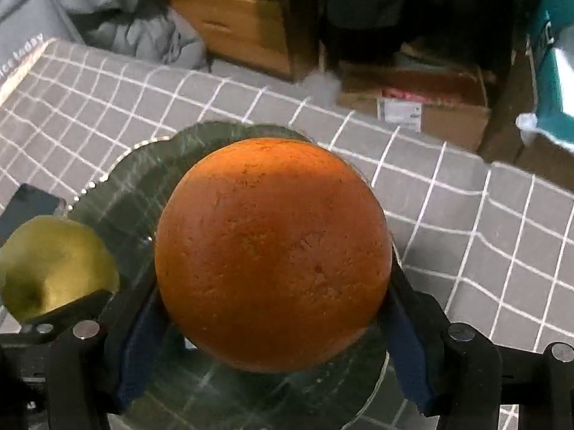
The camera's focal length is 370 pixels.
Q: Measure the round orange fruit at [274, 252] to the yellow fruit at [52, 263], straight line.
A: ~124 mm
Q: The round orange fruit at [274, 252]: how wide?
A: ~62 mm
Q: Tell me how far into the scene the yellow fruit at [52, 263] sits, measured from the camera.
A: ~146 mm
Q: What depth does the camera see the round orange fruit at [274, 252] at?
A: ~81 mm
